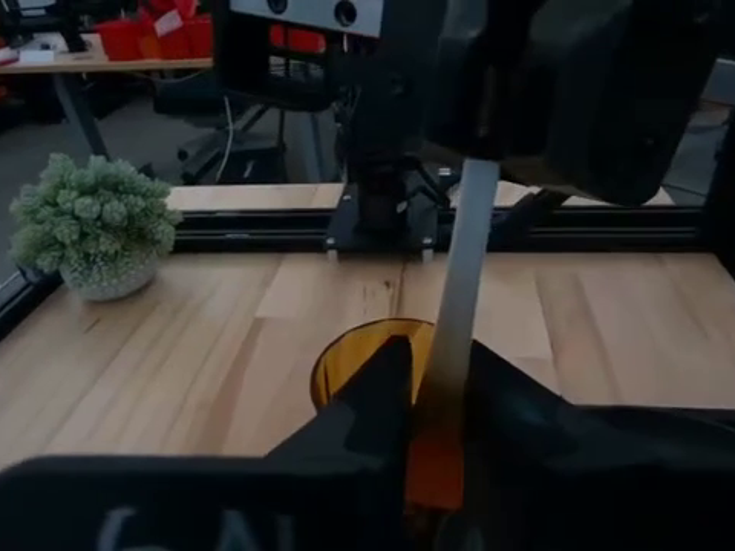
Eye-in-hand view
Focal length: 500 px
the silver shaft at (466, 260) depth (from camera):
90 millimeters
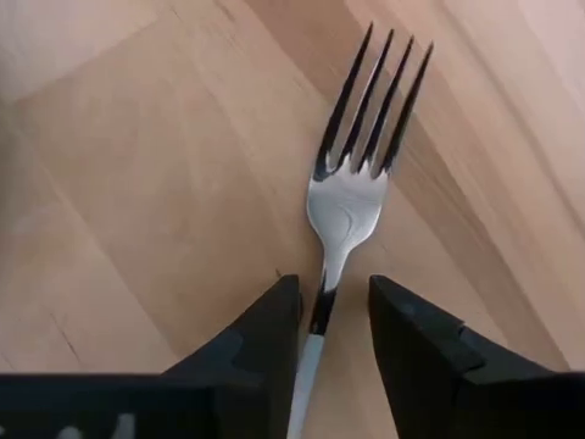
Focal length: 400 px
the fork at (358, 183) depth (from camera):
114 millimeters
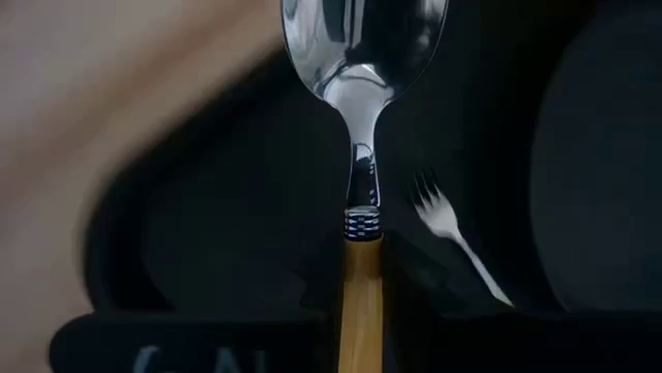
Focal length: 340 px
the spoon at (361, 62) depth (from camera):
101 millimeters
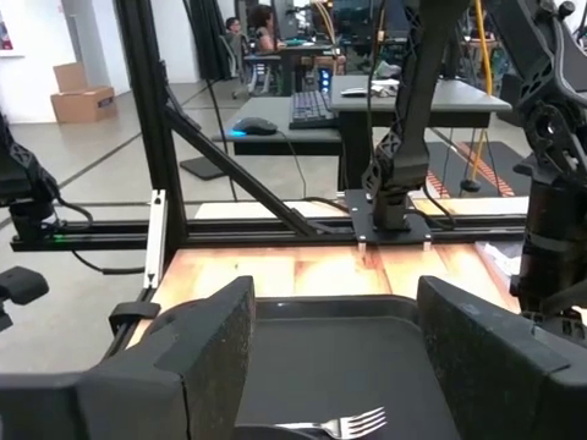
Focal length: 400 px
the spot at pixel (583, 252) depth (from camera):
337 millimeters
